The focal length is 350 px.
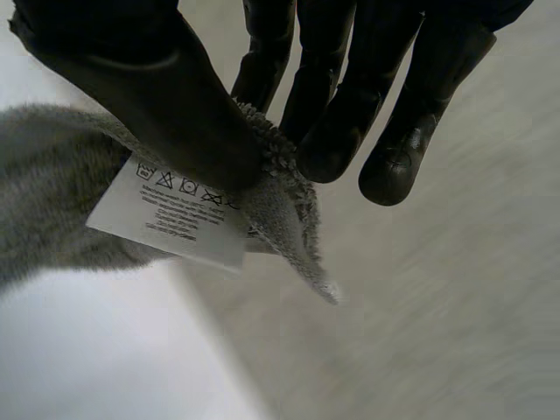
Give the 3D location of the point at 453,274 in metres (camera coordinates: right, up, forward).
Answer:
(0.270, -0.103, 0.523)

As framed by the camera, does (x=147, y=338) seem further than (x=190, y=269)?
No

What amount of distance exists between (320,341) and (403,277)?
0.574 feet

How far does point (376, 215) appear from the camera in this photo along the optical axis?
56.7cm

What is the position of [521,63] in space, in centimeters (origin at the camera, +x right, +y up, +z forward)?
(36.9, 21.7, 51.6)

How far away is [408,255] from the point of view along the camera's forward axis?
54.6 cm

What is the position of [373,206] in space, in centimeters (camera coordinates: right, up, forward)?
(15.9, 0.0, 57.0)

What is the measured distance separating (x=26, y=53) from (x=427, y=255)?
941 millimetres

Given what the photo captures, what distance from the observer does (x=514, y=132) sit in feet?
1.678

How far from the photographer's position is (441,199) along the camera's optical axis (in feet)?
1.762

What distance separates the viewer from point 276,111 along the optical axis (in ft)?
2.111

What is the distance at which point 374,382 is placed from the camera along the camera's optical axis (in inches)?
21.54

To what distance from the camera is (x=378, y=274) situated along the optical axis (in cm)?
55.9

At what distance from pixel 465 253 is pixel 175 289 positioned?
493 millimetres

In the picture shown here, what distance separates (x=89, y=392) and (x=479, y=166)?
604 mm

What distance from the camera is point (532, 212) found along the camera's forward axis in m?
0.496

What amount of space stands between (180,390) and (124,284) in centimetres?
18.0

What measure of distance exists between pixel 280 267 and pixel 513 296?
0.357 m

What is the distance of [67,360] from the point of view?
1.279 feet
